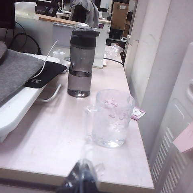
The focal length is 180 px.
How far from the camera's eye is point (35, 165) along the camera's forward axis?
1.030 ft

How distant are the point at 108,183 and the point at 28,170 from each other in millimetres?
133

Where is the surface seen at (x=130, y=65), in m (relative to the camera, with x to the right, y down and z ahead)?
(0.163, -0.148, 0.864)

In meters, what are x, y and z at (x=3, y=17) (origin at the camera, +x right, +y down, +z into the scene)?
(-0.308, -0.261, 0.608)

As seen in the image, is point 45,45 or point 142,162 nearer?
point 142,162

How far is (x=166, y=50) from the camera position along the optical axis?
0.492m

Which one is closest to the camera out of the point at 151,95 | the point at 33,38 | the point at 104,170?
the point at 104,170

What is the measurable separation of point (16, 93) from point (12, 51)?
7.60 inches

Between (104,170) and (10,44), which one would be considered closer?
(104,170)

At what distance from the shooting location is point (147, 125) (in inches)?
23.27

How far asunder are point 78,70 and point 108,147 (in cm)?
24.4

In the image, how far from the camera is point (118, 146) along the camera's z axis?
37.9 centimetres

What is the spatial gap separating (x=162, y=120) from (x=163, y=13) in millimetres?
309

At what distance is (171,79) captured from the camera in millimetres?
519

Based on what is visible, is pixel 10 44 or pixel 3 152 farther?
pixel 10 44

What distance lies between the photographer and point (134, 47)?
2.725 feet

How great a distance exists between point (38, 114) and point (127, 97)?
0.726 ft

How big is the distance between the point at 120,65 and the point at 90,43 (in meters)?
0.484

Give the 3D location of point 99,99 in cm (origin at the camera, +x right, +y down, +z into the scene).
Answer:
(0.7, 0.5, 37.0)

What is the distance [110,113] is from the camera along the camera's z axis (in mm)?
340

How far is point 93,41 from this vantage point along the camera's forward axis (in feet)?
1.625

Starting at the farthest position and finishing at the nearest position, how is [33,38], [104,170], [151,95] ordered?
1. [33,38]
2. [151,95]
3. [104,170]

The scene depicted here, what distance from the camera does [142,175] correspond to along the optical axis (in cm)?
31.8
